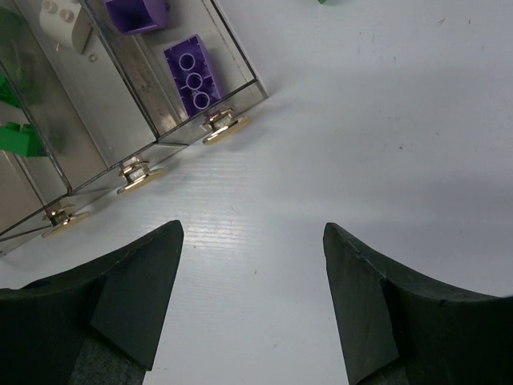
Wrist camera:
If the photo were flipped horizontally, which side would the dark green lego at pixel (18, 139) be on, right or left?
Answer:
right
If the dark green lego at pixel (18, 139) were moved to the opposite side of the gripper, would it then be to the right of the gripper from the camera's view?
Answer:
yes
